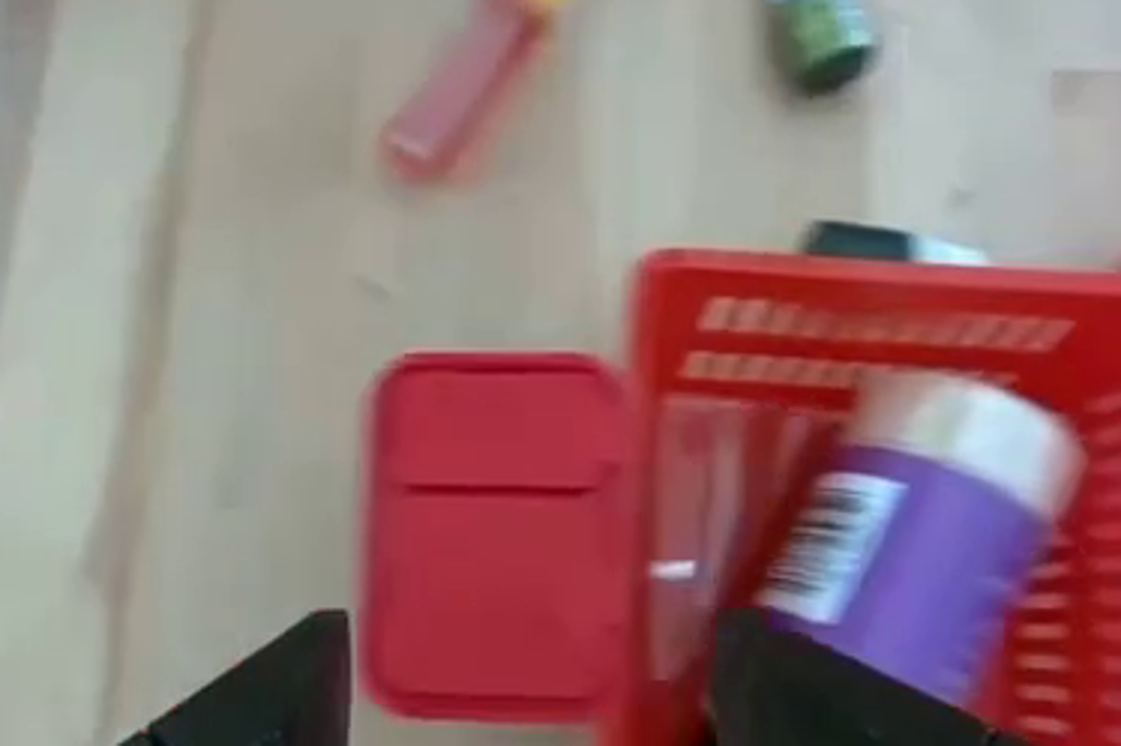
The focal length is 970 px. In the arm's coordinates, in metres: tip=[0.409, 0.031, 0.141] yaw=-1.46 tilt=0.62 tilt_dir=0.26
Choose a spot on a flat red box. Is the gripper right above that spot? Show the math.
Flat red box: pixel (490, 564)
Going straight down, the gripper lands at: (530, 674)
Offset right in the image ≈ -0.006 m
Offset up in the image ≈ 0.019 m
Image right, in the arm's axes = (cos(yaw), sin(yaw)) = (cos(-1.46), sin(-1.46)) = (0.111, -0.994)
Image up, in the arm's axes = (-sin(yaw), cos(yaw)) = (0.994, 0.111)
Move = offset right * image right + offset up * image up = -0.006 * (0.111, -0.994) + 0.019 * (0.994, 0.111) = (0.018, 0.008) m
New position = tip + move = (0.409, 0.031) + (0.018, 0.008) = (0.427, 0.039) m
Length of the move = sqrt(0.018^2 + 0.008^2) = 0.01970 m
Lined up (within 0.02 m)? 0.01970 < 0.02, so yes
